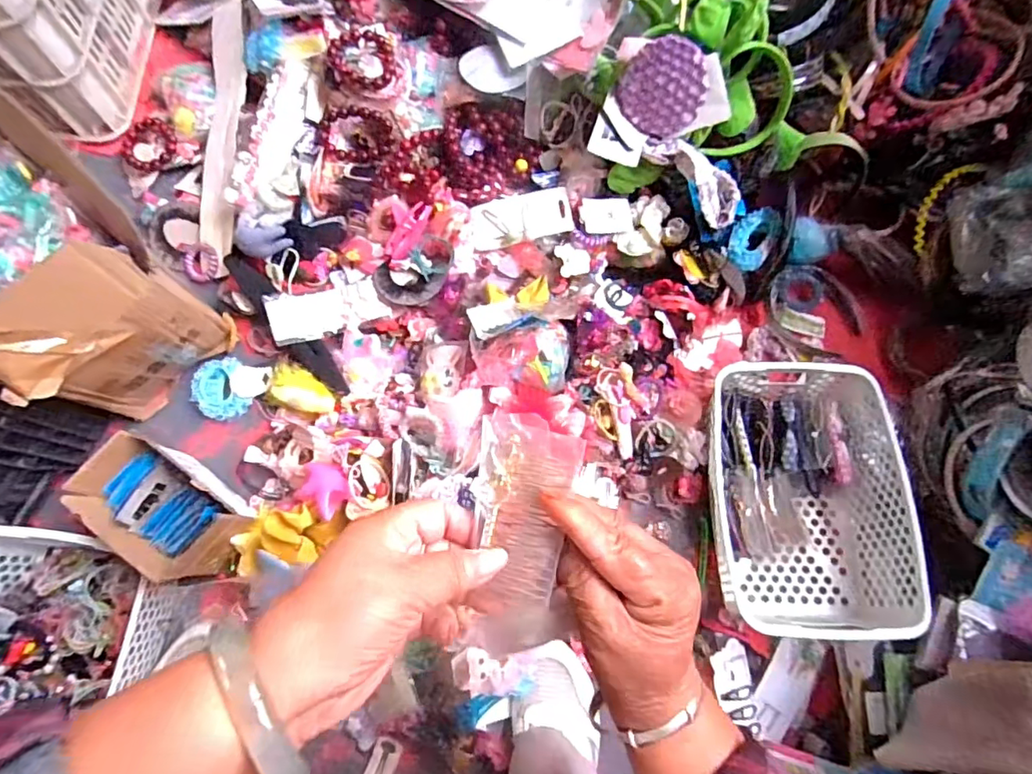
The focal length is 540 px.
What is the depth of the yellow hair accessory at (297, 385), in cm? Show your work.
Opposite edges: (269, 379), (336, 400)
Real size ≈ 8.7 cm
Size in pixels = sqrt((336 - 269)^2 + (400 - 379)^2) = 70 px
Depth = focal length * real size / size in pixels = 540 * 8.7 / 70 = 67.1 cm
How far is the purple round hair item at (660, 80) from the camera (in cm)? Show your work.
Opposite edges: (661, 36), (661, 140)
Real size ≈ 11.9 cm
Size in pixels = 140 - 36 = 104 px
Depth = focal length * real size / size in pixels = 540 * 11.9 / 104 = 61.8 cm
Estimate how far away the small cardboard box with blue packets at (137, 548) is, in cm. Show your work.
Opposite edges: (82, 465), (226, 570)
Real size ≈ 18.8 cm
Size in pixels = sqrt((226 - 82)^2 + (570 - 465)^2) = 178 px
Depth = focal length * real size / size in pixels = 540 * 18.8 / 178 = 57.0 cm
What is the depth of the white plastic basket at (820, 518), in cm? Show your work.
Opposite edges: (820, 363), (820, 640)
Real size ≈ 32.1 cm
Size in pixels = 640 - 363 = 277 px
Depth = focal length * real size / size in pixels = 540 * 32.1 / 277 = 62.6 cm
